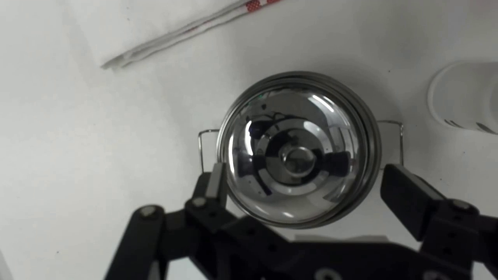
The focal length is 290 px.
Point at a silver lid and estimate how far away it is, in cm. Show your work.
Location: (287, 202)
Edges: (217, 154), (380, 145)
Size in the image = √((380 − 217)² + (154 − 145)²) = 163 px
Real size ≈ 9.7 cm
Depth = focal length × real size / size in the image = 290 × 9.7 / 163 = 17.3 cm
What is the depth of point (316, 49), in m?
0.197
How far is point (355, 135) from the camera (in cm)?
16.5
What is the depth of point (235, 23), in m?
0.200
